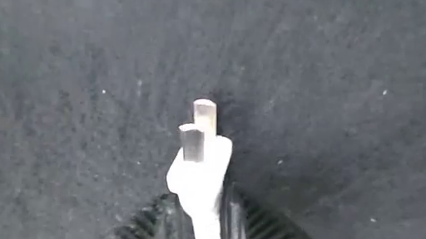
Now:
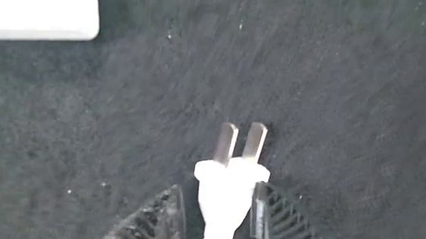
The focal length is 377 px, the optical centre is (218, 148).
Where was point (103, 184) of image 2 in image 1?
[140, 83]
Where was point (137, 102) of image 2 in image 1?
out of view
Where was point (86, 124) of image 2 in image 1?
[110, 10]
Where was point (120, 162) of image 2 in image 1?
[156, 56]
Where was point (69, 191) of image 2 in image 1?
[104, 91]
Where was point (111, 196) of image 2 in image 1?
[150, 96]
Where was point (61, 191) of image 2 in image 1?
[95, 91]
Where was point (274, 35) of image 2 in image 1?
out of view
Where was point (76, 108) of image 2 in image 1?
out of view
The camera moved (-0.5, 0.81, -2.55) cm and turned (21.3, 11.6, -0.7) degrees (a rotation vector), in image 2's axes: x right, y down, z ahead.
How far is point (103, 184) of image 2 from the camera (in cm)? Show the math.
Same point in image 1: (140, 83)
Lens distortion: small
Without the rotation = (140, 83) rotated by (-21.3, -11.6, 0.7) degrees = (54, 224)
Parallax in x = 54 - 103 = -49 px
Pixels from centre = 54 - 218 = -164 px
Depth = (focal length * move right - pixels from centre * move ahead) / parallax = (377 * (-0.5) - (-164) * (-2.55)) / (-49) = (-188.5 - 418.2) / (-49) = -606.7 / (-49) = 12.4 cm
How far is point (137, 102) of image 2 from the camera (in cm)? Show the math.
Same point in image 1: out of view, so can't triangulate
Depth ≈ 12.3 cm
